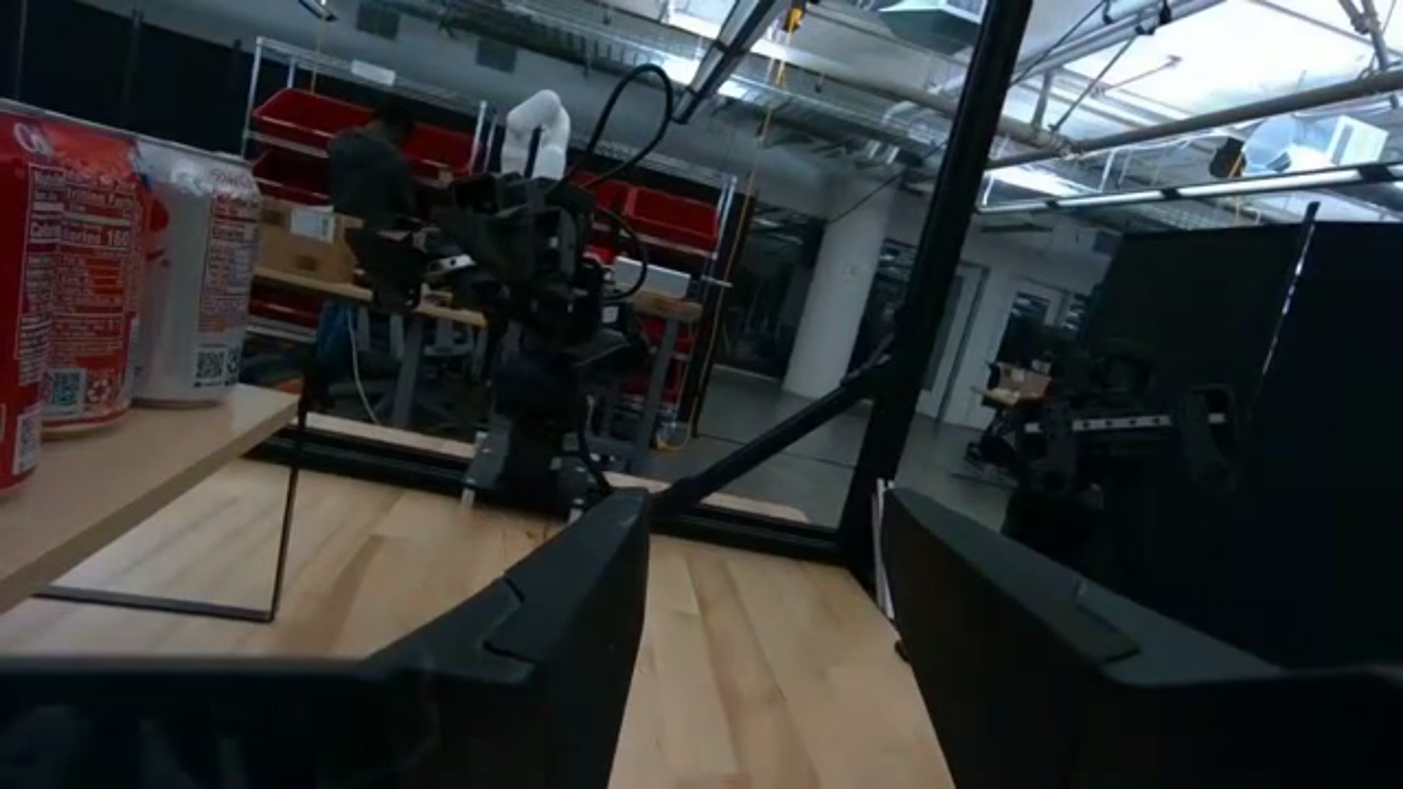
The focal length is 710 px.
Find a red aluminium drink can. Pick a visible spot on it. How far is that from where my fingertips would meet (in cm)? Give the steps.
Where the fingertips would meet: at (772, 524), depth: about 11.0 cm
Red aluminium drink can: at (90, 382), depth: about 28.0 cm
Ahead = object depth - fingertip depth = 28.0 - 11.0 = 17.0 cm
Right of the fingertips: about -25.5 cm
Down from the fingertips: about -2.6 cm
Distance = sqrt(ahead^2 + right^2 + down^2) = sqrt(17.0^2 + (-25.5)^2 + (-2.6)^2) = 30.8 cm
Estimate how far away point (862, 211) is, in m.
4.973
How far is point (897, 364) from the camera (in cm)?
73.8
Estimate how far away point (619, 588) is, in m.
0.082
